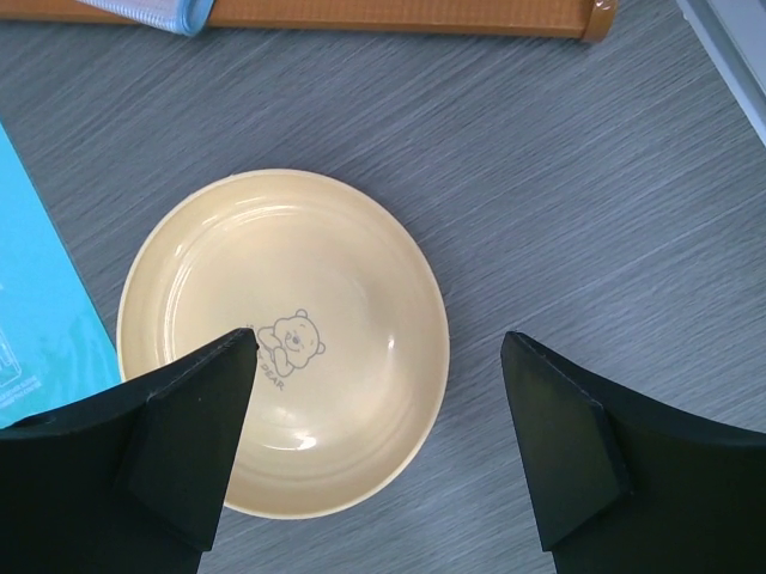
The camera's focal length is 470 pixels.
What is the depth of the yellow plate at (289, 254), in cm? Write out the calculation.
Actual size: about 19.4 cm
Edges: (181, 202), (400, 471)
Size in the image = sqrt((400 - 181)^2 + (471 - 202)^2) = 347 px
Depth = focal length * actual size / size in the image = 470 * 19.4 / 347 = 26.3 cm
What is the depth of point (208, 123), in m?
0.293
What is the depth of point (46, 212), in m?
0.315
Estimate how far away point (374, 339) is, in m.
0.277
